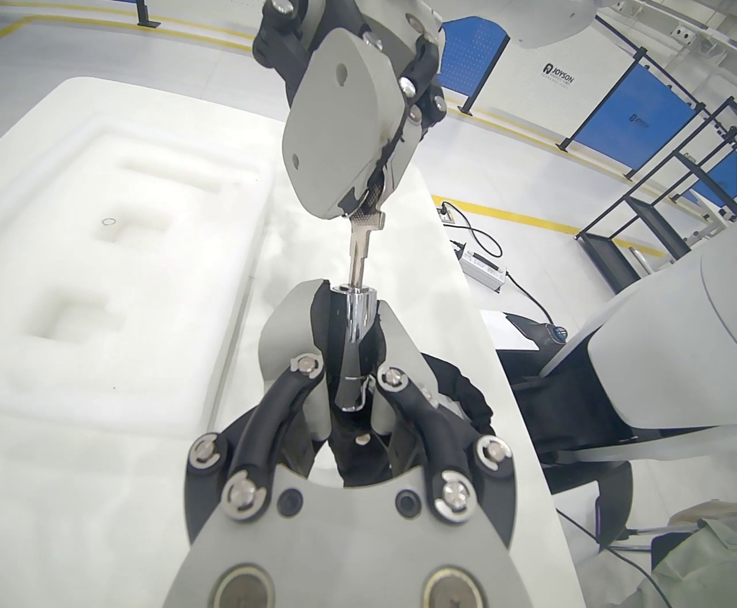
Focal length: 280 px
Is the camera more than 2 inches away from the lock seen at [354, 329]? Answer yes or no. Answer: yes
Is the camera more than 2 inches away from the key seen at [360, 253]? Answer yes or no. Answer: yes
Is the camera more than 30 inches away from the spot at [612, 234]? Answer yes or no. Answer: yes
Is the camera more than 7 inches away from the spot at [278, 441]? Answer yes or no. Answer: no
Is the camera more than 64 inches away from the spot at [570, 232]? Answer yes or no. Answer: yes
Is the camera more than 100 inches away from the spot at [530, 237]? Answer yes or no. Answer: no
